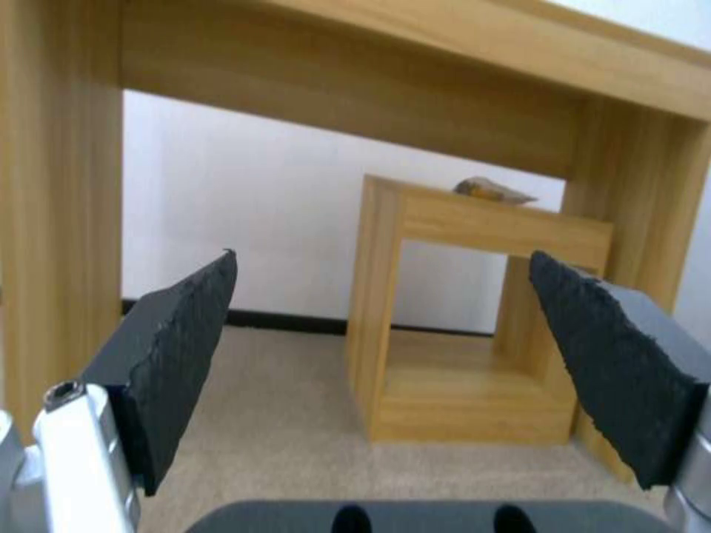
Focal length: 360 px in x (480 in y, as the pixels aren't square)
Query: So how far away from us is the spot at pixel x=201, y=168 in this picture? Answer in m.
Result: 1.25 metres
Query: How far apart are the spot at pixel x=201, y=168 and the spot at pixel x=275, y=334 in real space, point to point? Answer in m.
Result: 0.52 metres
Query: Please verify whether the lens is less than 2.2 metres from the spot at pixel x=145, y=174. Answer yes or no.
Result: yes
Query: Estimate the distance between the camera and the spot at pixel x=281, y=249. Answer in m.
Result: 1.36 metres
